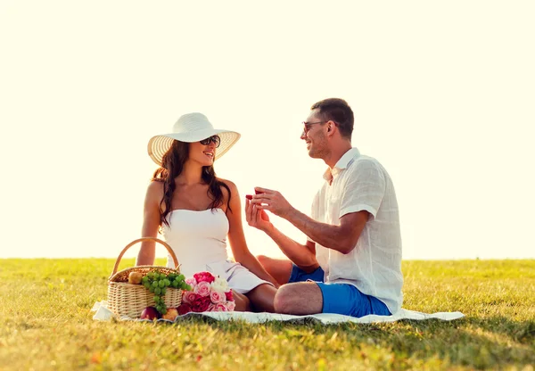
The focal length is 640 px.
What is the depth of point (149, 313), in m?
5.88
